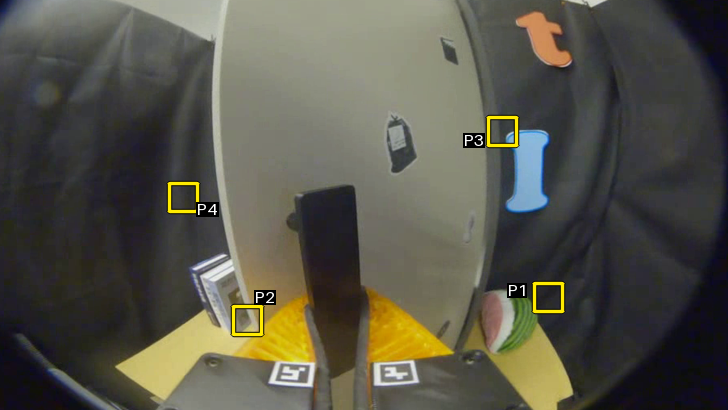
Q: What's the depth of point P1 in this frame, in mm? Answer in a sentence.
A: Point P1 sits about 774 mm away.
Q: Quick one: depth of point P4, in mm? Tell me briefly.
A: Roughly 821 mm from the viewpoint.
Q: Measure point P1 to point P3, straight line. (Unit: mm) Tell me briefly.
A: Looks like 731 mm.
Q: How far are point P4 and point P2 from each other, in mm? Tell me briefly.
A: Estimated: 559 mm.
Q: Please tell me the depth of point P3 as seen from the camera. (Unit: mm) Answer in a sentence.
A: It's roughly 664 mm from the lens.
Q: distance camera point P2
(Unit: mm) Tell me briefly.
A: Depth: 718 mm.
